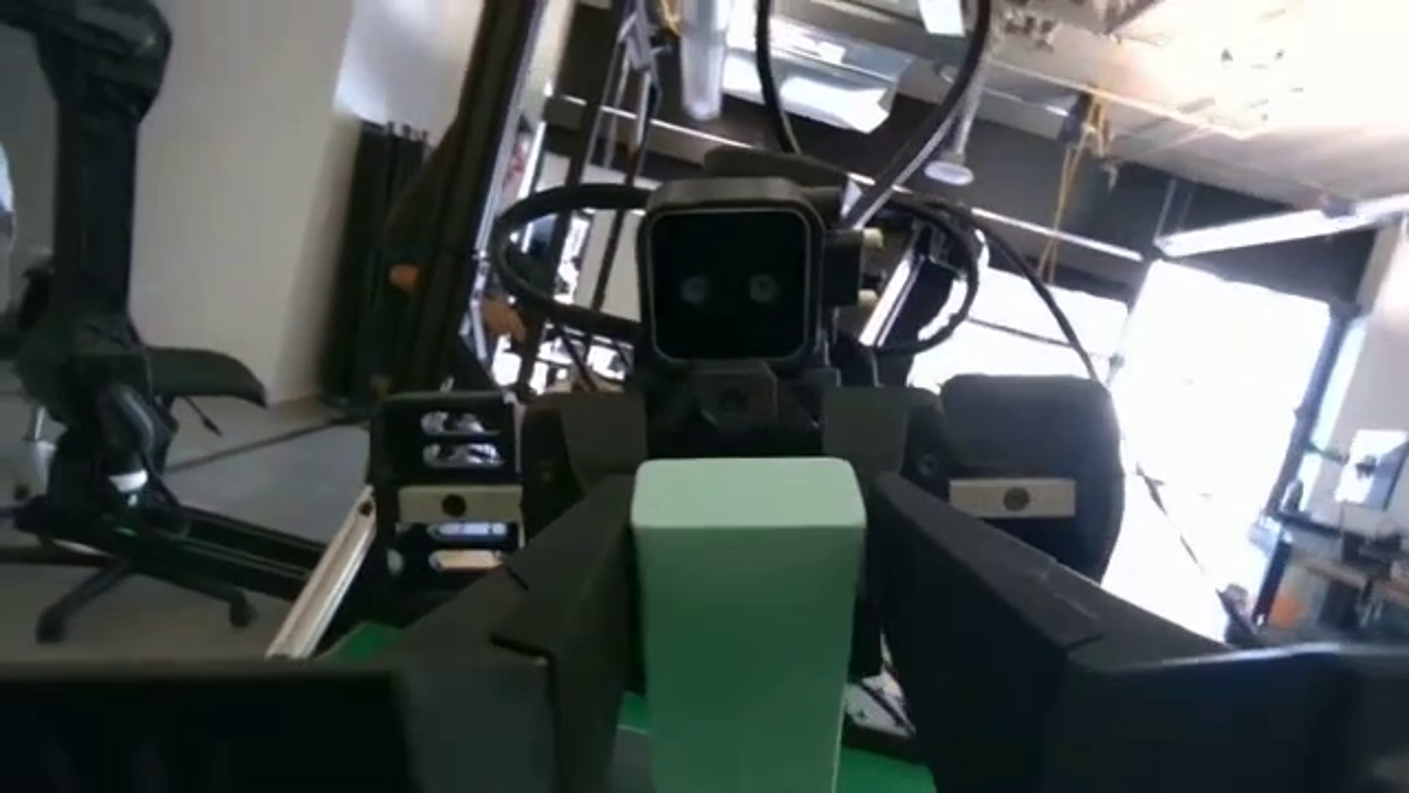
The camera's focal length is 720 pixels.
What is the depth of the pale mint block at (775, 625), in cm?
9.6
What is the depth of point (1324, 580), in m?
3.189
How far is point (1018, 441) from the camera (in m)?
0.165
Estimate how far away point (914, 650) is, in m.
0.088
